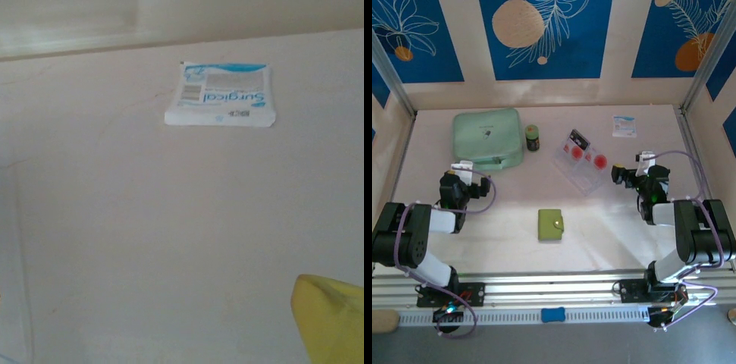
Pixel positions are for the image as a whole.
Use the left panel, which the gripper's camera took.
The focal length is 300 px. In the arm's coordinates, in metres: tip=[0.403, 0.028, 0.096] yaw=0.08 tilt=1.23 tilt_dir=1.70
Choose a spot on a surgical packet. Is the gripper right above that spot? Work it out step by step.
Surgical packet: at (220, 94)
Going straight down, the gripper lands at: (166, 356)
Gap right in the image ~ 0.067 m
Gap up in the image ~ 0.229 m
Image right, in the arm's axes = (cos(yaw), sin(yaw)) = (cos(0.08), sin(0.08)) = (0.997, 0.080)
Image up, in the arm's axes = (-sin(yaw), cos(yaw)) = (-0.080, 0.997)
Move = gap right * image right + gap up * image up = 0.067 * (0.997, 0.080) + 0.229 * (-0.080, 0.997) = (0.048, 0.234) m
New position = tip + move = (0.403, 0.028) + (0.048, 0.234) = (0.451, 0.262) m
Distance to move = sqrt(0.048**2 + 0.234**2) = 0.239 m
Lined up (within 0.02 m)? 0.239 >= 0.02, so no
